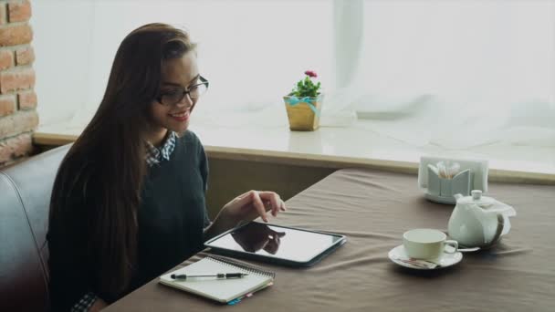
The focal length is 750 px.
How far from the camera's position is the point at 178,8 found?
270cm

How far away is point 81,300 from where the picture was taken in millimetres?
1553

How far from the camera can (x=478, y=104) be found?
229cm

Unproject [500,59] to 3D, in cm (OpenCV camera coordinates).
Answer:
(67, -29, 226)

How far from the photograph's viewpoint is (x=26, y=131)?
2.45m

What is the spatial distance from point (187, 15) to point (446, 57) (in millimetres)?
936

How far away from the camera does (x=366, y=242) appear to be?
5.03 feet

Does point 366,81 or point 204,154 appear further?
point 366,81

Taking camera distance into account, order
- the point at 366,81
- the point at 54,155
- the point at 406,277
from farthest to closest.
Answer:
the point at 366,81 → the point at 54,155 → the point at 406,277

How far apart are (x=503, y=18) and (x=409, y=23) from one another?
11.4 inches

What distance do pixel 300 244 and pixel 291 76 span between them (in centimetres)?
117

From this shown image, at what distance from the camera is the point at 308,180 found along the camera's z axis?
2.27 m

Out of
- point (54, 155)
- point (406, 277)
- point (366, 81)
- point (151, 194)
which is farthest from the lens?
point (366, 81)

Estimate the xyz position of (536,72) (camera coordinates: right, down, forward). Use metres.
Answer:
(0.77, -0.25, 2.25)

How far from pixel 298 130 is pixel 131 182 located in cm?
101

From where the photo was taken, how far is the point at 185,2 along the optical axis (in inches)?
106

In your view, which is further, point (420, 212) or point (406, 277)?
point (420, 212)

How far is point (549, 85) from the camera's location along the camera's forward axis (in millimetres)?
2240

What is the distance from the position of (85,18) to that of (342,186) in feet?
4.40

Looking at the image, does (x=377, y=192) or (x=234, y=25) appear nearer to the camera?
(x=377, y=192)

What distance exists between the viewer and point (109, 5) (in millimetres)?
2756

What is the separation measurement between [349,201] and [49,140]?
3.76 ft

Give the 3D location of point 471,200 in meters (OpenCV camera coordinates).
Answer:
(0.40, 0.09, 1.56)
